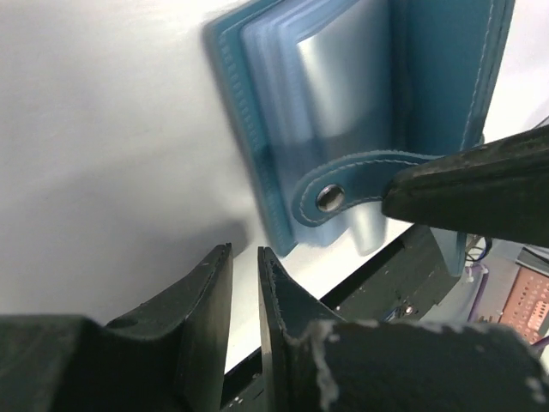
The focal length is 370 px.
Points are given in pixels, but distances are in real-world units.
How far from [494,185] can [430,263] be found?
26.9 centimetres

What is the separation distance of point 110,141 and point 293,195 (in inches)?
2.66

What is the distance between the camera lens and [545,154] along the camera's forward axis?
8.5cm

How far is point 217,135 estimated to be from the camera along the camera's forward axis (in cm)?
12.9

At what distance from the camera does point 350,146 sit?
0.501 ft

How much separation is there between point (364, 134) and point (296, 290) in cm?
8.5

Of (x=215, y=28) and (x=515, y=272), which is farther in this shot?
(x=515, y=272)

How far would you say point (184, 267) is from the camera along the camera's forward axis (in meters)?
0.14

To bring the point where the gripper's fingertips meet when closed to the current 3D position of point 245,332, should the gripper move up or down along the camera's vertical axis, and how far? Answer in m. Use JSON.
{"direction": "down", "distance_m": 0.045}

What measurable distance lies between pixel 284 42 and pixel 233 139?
38 mm

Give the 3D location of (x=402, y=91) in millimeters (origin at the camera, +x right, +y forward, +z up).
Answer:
(53, 157, 47)

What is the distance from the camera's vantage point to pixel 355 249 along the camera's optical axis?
232 millimetres

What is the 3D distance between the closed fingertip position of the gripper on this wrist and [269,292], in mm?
57

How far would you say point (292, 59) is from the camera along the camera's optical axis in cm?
11.7

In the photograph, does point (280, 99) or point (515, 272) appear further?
point (515, 272)

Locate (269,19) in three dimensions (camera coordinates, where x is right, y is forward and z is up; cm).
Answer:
(-0.2, 11.1, 5.6)

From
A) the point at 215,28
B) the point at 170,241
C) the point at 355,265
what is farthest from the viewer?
the point at 355,265

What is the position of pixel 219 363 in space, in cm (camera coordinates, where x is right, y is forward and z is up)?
(-1.7, 10.9, -4.7)

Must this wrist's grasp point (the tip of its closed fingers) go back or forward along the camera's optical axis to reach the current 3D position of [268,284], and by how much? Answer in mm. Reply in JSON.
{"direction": "back", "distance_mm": 50}

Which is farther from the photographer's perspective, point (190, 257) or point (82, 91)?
point (190, 257)

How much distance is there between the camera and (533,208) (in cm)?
9.7

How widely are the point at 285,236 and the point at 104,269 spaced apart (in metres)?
0.08

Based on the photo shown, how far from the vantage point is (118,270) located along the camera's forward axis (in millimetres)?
120

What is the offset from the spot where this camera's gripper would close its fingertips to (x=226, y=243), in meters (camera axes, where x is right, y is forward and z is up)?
(-0.008, 0.003, 0.003)

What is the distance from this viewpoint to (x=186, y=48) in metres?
0.11

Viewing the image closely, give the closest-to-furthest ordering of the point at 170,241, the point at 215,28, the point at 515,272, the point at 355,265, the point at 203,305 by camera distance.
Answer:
1. the point at 203,305
2. the point at 215,28
3. the point at 170,241
4. the point at 355,265
5. the point at 515,272

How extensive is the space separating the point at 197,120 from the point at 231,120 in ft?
0.05
